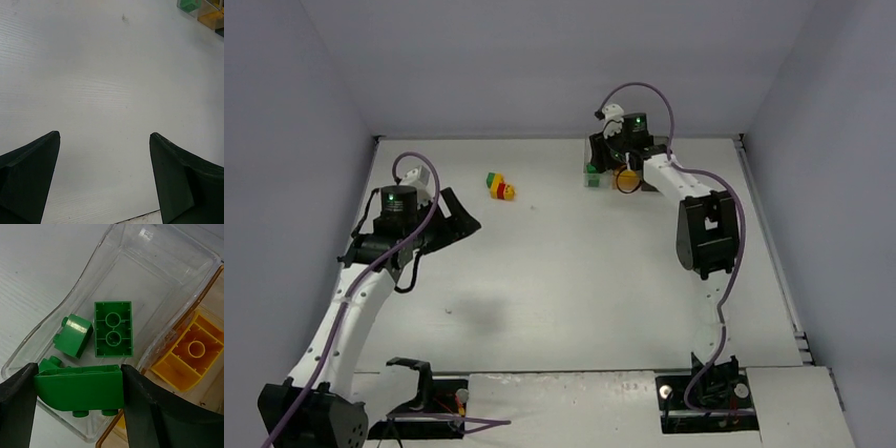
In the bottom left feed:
The distance from the fingertips to the green brick at (79, 386) is 2.6 cm.
